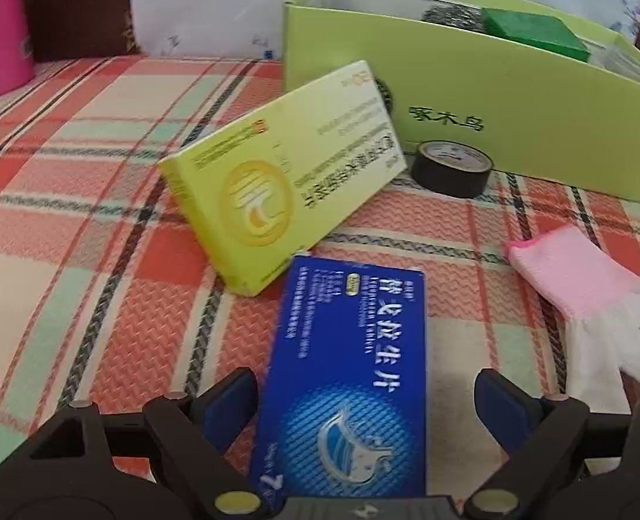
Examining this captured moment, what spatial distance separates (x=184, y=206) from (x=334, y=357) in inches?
3.19

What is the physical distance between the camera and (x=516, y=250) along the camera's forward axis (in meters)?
0.196

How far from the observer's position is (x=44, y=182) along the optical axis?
22.5 cm

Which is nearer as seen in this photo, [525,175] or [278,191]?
[278,191]

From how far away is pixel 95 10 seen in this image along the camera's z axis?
1.118ft

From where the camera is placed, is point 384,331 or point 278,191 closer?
point 384,331

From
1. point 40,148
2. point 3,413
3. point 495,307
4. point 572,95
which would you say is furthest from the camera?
point 40,148

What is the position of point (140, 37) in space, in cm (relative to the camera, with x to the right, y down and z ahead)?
(-18.1, -21.6, 36.1)

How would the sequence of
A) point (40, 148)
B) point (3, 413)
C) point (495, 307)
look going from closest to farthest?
1. point (3, 413)
2. point (495, 307)
3. point (40, 148)

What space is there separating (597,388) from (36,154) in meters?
0.341

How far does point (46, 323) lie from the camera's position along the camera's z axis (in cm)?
16.6

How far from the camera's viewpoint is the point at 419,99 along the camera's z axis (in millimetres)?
230

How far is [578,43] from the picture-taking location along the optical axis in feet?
0.719

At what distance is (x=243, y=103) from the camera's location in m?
0.288

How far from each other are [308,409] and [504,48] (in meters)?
0.197

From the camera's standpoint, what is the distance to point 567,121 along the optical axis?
0.722 feet

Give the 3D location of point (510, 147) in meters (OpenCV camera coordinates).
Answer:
(0.115, -0.070, 0.243)

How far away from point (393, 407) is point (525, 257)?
107mm

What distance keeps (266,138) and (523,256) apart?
0.427 ft

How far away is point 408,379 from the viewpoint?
14.0cm

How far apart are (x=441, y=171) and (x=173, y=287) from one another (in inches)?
5.93

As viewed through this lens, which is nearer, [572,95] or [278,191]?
[278,191]

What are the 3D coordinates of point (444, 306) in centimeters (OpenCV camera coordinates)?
(5.4, 2.0, 18.5)
